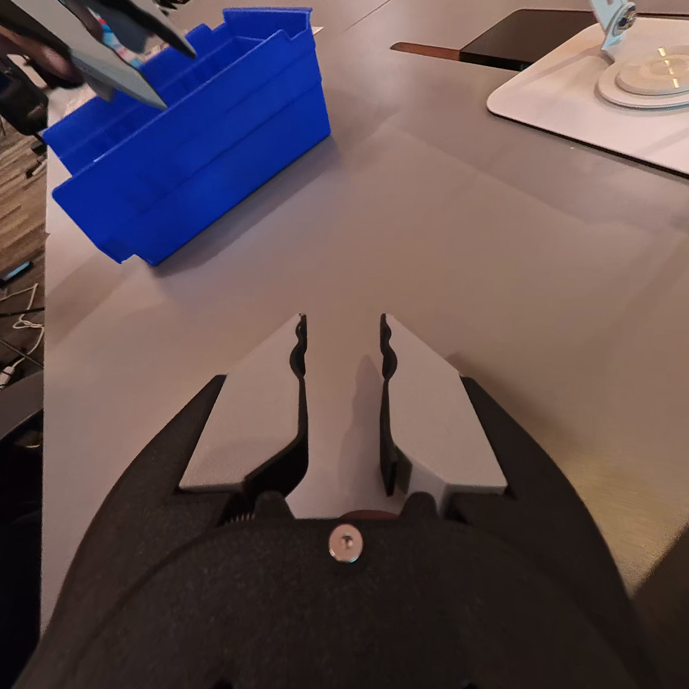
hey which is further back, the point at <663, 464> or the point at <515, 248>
The farther one is the point at <515, 248>.
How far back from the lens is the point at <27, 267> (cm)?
Looks like 222.3 cm.
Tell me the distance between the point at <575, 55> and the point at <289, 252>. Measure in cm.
roughly 33.9 cm
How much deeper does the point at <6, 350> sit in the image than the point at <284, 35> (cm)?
Around 152.1 cm, I think.
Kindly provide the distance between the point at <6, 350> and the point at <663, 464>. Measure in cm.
I'd say 277.1 cm.
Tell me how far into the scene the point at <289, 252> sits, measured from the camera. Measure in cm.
Looks like 27.4 cm.
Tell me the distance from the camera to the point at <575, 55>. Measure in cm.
Depth: 28.1 cm.
